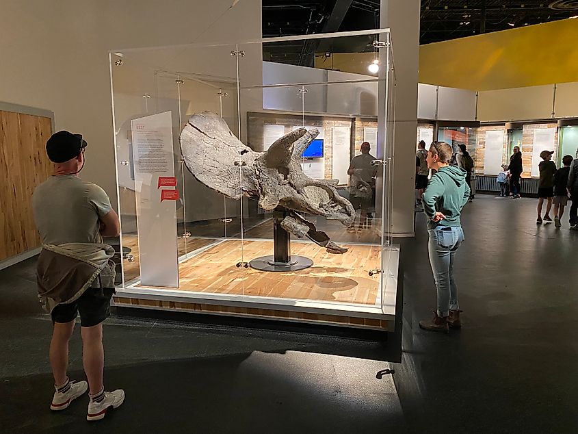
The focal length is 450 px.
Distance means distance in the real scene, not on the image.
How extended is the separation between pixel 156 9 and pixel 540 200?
803 cm

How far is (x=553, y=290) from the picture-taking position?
4.75 m

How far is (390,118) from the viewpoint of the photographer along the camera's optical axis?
13.8ft

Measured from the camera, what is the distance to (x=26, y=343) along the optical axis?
11.7ft

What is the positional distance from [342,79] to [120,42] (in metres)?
4.50

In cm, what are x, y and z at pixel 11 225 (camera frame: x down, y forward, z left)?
(12, 608, 376)

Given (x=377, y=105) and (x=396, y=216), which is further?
(x=396, y=216)

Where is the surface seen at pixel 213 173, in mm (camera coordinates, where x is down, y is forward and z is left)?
(-415, 4293, 719)

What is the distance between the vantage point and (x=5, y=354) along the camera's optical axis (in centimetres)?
337

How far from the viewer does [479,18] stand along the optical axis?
55.5 feet

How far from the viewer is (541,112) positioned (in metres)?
13.4

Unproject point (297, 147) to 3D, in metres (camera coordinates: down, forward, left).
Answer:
(-0.67, 4.35, -0.09)

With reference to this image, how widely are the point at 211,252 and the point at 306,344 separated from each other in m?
2.44

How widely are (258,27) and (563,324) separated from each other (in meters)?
6.80

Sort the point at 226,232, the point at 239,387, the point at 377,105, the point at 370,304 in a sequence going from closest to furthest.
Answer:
the point at 239,387
the point at 370,304
the point at 377,105
the point at 226,232

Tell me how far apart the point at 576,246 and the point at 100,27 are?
829cm

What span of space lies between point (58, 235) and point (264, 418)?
1.49 m

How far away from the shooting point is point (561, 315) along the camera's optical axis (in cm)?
406

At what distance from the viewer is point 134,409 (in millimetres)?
2605

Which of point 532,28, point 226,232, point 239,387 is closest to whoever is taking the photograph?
point 239,387

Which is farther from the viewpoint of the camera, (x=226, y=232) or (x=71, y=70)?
(x=71, y=70)

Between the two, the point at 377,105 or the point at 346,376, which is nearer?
the point at 346,376

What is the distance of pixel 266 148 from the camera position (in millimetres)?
4672
